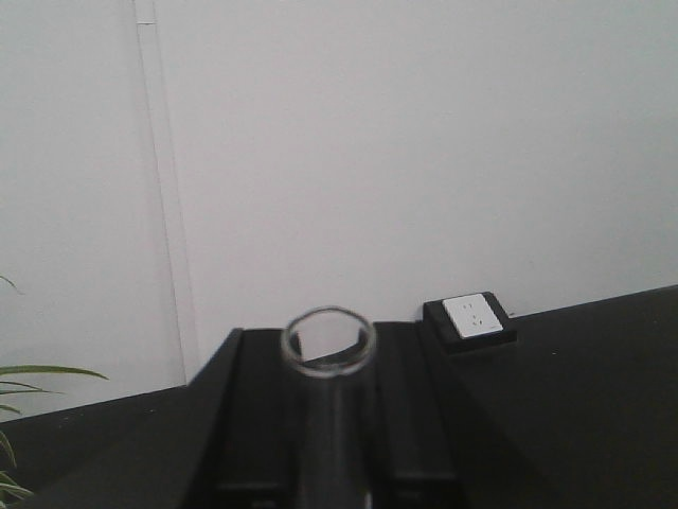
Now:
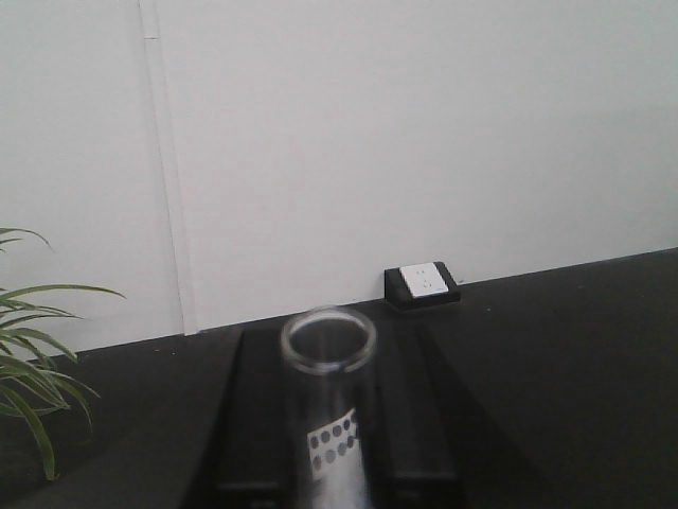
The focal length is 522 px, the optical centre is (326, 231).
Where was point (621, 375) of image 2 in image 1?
out of view
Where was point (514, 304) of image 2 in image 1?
[583, 346]
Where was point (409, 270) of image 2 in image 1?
[454, 304]
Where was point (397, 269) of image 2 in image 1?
[440, 303]
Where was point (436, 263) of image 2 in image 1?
[485, 294]
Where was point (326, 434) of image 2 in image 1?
moved
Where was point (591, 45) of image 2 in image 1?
[665, 36]
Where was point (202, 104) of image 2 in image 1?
[209, 106]
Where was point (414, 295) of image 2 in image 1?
[463, 335]
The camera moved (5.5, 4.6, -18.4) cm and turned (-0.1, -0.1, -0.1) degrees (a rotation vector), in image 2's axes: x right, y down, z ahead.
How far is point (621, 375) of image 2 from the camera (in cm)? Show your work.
Match in image 1: out of view, so can't triangulate
Estimated depth ≈ 82.9 cm
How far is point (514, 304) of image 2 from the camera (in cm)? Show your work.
Match in image 1: (583, 346)
Lens distortion: small
Without the rotation = (583, 346) rotated by (0.1, 0.1, 0.1) degrees = (584, 346)
Parallax in x = 584 - 514 = 70 px
Pixels from centre = 584 - 326 = 258 px
Depth = (focal length * move right - pixels from centre * move ahead) / parallax = (522 * 5.5 - 258 * (-18.4)) / 70 = (2871 - (-4747.2)) / 70 = 7618.2 / 70 = 108.8 cm
